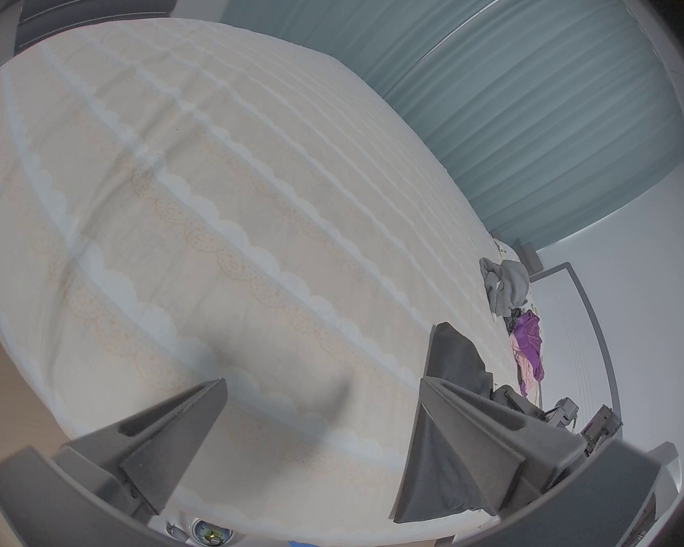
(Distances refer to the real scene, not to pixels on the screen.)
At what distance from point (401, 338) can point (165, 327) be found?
7.86 inches

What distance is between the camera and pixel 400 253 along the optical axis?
27.3 centimetres

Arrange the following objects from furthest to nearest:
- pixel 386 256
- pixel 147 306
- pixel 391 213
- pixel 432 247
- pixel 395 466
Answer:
pixel 432 247, pixel 391 213, pixel 386 256, pixel 395 466, pixel 147 306

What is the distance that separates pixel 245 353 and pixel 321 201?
16.2 centimetres

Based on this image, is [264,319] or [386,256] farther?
[386,256]

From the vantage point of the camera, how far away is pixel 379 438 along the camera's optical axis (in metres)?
0.14

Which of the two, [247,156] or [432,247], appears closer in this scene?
[247,156]

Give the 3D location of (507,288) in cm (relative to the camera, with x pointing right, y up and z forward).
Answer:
(45.5, -3.7, 49.8)

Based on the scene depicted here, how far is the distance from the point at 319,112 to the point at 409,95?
51.55 inches

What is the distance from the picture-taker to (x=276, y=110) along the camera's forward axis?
0.23 m

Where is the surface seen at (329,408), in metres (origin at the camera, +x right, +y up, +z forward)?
(-0.008, -0.093, 0.129)

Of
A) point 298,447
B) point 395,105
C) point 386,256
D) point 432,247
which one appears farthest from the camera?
point 395,105

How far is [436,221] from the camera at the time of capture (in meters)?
0.44

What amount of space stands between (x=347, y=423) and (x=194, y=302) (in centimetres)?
13.1

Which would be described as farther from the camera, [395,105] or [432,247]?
[395,105]

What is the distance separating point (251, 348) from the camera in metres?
0.11

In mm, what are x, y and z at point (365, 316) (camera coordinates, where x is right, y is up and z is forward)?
(22, -39, 187)

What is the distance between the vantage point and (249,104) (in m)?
0.20

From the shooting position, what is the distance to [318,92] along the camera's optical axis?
0.36m

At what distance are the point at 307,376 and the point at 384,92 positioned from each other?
1.68m

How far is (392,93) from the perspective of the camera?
114.6 centimetres

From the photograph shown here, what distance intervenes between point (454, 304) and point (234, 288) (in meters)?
0.34

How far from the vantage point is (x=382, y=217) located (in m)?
0.28
